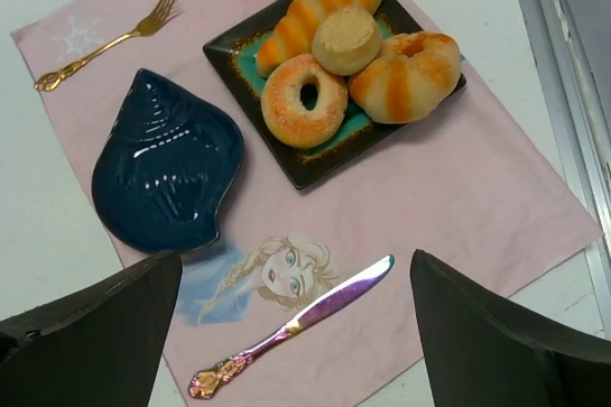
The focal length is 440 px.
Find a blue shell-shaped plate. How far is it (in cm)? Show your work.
Location: (172, 155)
Edge pixels: (136, 248), (201, 99)
Apparent span = √((201 − 136)² + (248 − 99)²) = 163 px
Actual span ≈ 16.6 cm
Distance from the camera = focal length × actual span ÷ apparent span = 440 × 16.6 ÷ 163 = 44.8 cm
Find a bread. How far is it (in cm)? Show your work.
Location: (414, 73)
Edge pixels: (368, 115), (448, 36)
Apparent span = √((448 − 368)² + (115 − 36)²) = 112 px
Actual span ≈ 10.8 cm
Distance from the camera = focal length × actual span ÷ apparent span = 440 × 10.8 ÷ 112 = 42.4 cm
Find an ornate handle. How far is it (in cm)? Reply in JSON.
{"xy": [49, 81], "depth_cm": 52.4}
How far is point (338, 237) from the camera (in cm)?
42.7
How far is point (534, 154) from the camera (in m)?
0.426
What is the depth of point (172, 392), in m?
0.408
